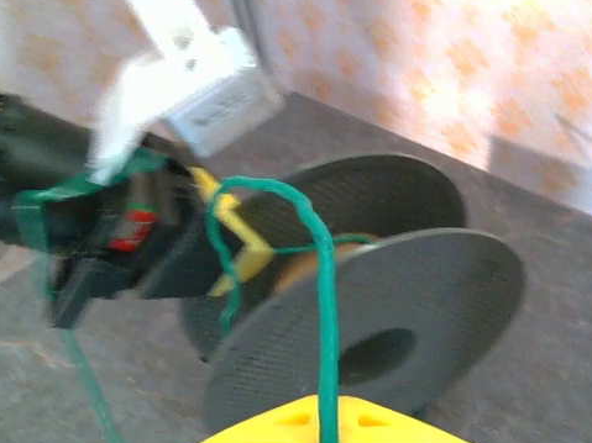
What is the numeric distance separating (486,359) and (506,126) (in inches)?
12.13

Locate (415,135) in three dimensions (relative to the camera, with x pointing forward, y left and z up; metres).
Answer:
(0.749, -0.189, 0.135)

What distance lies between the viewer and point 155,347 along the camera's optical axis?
0.580 meters

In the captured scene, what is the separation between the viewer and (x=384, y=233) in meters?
0.297

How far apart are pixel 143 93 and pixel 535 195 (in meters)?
0.584

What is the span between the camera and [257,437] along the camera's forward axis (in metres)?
0.073

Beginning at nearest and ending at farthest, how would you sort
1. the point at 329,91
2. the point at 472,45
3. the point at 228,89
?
the point at 228,89 < the point at 472,45 < the point at 329,91

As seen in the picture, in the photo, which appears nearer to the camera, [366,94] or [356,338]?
[356,338]

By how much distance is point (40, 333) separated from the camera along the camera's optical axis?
24.81 inches

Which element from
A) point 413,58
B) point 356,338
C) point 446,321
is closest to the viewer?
point 356,338

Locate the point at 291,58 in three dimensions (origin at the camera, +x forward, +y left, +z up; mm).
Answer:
(878, 7, 292)

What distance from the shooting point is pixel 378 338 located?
10.92 inches

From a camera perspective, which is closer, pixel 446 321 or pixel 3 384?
pixel 446 321

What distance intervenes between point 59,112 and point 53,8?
0.471 ft

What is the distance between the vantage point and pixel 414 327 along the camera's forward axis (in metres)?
0.261

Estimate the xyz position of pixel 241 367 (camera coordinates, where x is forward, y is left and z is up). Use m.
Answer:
(0.228, 0.025, -0.069)

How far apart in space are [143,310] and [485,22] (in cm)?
54.3

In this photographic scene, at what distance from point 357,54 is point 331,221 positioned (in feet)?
1.764

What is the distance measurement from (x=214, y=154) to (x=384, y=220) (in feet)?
1.914

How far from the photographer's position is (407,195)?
0.282 metres

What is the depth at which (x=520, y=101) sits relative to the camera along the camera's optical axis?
1.894 ft

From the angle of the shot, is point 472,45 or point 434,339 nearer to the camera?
point 434,339

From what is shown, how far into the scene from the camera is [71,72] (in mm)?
731
